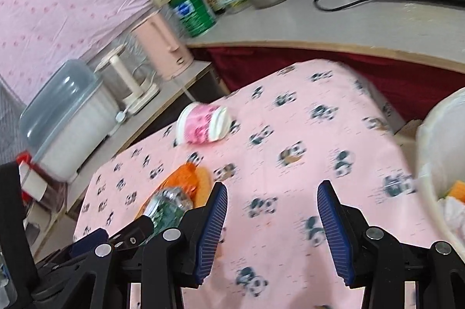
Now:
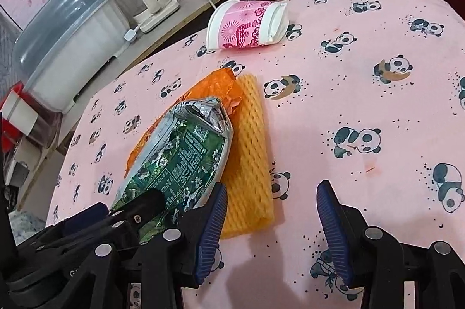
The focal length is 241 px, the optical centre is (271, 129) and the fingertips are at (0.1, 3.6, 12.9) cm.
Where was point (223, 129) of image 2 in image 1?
[184, 206]
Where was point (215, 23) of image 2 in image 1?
[181, 123]
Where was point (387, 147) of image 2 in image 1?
[279, 210]
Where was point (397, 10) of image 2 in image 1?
[306, 99]
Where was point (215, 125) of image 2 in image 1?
[179, 204]
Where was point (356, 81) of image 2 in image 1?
[267, 165]
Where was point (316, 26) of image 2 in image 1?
[249, 122]
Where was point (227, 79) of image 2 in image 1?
[187, 172]
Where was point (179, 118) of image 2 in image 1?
[160, 199]
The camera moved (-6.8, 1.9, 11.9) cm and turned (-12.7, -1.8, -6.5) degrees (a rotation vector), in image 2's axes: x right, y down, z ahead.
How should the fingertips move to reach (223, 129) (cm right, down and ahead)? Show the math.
In image 1: (184, 206)
Lens distortion: too large to triangulate
Depth ~ 15.0 cm
Right of the camera = (x - centre x) * depth / focal length = (223 - 271) * 15.0 / 241 = -3.0 cm
Down from the camera = (y - centre y) * depth / focal length = (129 - 129) * 15.0 / 241 = 0.0 cm
Offset = (right, down, depth) - fingertips = (-3.0, 0.0, 15.0) - (0.1, 3.6, 12.9) = (-3.1, -3.6, 2.1) cm
Would the fingertips close on that exact spot? no
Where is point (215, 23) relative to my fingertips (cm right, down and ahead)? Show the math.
In image 1: (181, 123)
Lens distortion: too large to triangulate
Depth ~ 26.7 cm
Right of the camera ~ -6.8 cm
Down from the camera ~ -13.0 cm
Offset = (right, down, depth) - fingertips = (-6.8, -13.0, 26.7) - (0.1, 3.6, 12.9) = (-6.9, -16.6, 13.8) cm
Would the fingertips close on that exact spot? no
